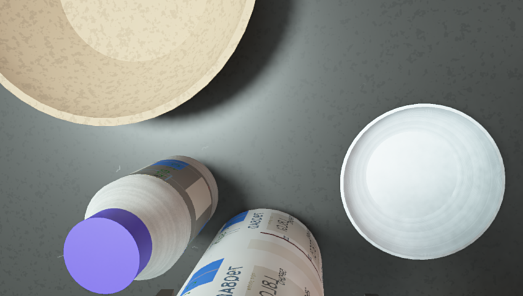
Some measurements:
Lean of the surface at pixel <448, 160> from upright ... 90 degrees
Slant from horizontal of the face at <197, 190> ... 90 degrees
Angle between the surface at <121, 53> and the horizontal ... 0 degrees
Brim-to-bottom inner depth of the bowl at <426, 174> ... 0.021 metres
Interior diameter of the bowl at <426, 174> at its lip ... 0.077 metres
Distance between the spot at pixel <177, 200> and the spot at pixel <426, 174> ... 0.136 metres
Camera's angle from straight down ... 10 degrees
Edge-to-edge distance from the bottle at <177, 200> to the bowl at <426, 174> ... 0.070 metres
